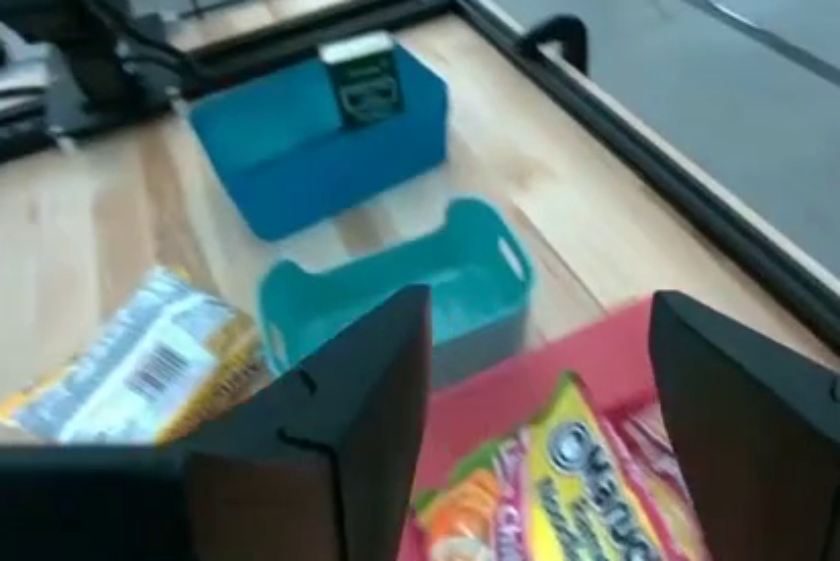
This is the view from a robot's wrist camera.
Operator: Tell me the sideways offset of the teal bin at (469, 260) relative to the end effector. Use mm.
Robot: 20 left
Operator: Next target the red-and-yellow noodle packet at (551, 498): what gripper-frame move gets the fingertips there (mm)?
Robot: 18 right, 158 down, 121 forward
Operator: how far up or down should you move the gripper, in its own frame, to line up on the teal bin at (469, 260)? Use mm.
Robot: 140 down
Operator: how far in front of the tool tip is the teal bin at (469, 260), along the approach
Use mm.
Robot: 315
